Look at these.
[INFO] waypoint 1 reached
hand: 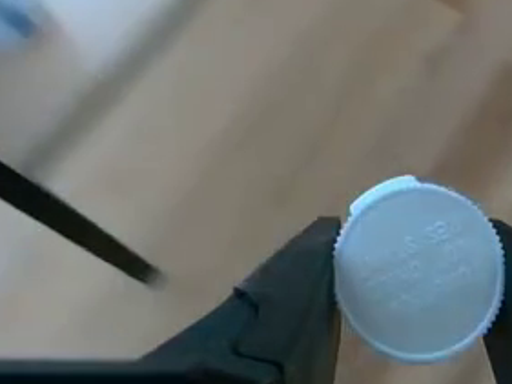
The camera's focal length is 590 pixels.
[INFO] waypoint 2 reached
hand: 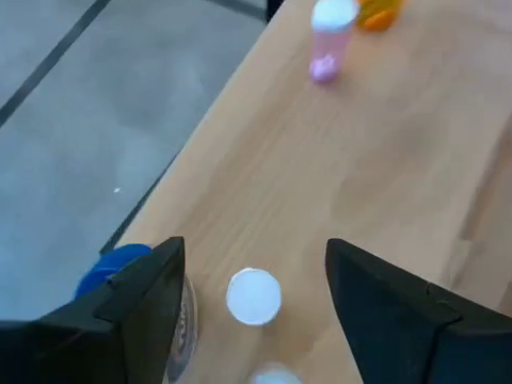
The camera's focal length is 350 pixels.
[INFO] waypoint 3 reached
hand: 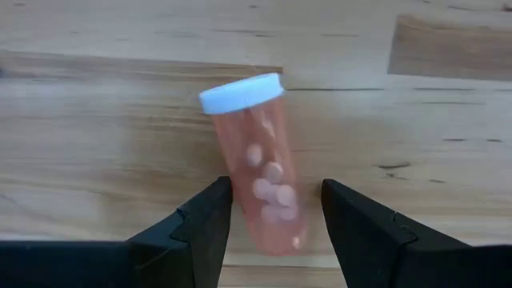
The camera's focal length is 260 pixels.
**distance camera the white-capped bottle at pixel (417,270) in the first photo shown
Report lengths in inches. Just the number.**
3.4

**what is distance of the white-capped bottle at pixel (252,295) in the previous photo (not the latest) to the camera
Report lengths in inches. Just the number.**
6.4

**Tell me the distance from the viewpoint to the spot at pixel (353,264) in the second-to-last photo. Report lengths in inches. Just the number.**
3.6

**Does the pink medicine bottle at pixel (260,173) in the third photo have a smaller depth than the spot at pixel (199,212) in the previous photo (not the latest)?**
Yes

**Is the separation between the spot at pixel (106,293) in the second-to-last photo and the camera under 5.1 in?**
Yes

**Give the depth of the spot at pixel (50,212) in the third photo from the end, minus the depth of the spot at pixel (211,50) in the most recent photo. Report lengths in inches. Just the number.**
6.0

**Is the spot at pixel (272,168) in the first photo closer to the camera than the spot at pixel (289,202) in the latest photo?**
No

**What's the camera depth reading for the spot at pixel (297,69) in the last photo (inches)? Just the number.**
4.0

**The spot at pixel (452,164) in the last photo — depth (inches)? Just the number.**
4.5

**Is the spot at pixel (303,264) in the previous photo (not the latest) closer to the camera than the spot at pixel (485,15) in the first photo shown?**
Yes

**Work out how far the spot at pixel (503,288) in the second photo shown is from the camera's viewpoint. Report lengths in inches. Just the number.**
14.1

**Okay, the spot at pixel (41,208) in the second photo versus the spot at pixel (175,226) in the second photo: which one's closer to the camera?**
spot at pixel (175,226) in the second photo

